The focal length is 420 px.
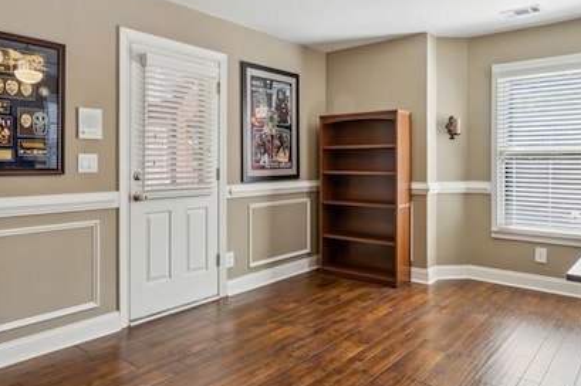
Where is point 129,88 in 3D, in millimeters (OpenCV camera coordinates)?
(-1213, -800, 3252)

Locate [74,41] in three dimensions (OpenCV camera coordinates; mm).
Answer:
(-1485, -1051, 2962)

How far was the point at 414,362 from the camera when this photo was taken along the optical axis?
2.62 m

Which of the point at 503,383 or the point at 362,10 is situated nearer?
the point at 503,383

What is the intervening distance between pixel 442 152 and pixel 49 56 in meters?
3.59

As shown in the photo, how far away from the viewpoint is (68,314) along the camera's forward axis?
300 cm

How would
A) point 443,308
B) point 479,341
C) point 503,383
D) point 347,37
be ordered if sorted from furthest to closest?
point 347,37 > point 443,308 > point 479,341 > point 503,383

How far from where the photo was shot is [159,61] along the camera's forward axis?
3.42 meters

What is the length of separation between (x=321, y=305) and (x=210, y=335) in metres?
1.02

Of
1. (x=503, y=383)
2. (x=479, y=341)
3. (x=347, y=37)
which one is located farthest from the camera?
(x=347, y=37)

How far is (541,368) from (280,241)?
267 centimetres

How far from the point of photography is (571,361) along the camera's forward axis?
2563 millimetres

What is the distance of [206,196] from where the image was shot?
3.85 m

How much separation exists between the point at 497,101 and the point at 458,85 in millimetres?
437

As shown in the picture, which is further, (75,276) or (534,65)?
(534,65)

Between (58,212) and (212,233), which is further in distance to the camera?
(212,233)

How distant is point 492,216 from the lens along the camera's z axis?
14.0 feet

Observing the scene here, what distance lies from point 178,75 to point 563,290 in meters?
4.00

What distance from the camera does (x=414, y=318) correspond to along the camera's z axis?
334 centimetres

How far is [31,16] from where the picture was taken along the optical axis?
9.06ft

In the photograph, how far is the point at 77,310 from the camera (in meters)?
3.04

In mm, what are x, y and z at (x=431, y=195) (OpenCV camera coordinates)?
(1469, 18, 4309)

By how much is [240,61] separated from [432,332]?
9.63 ft
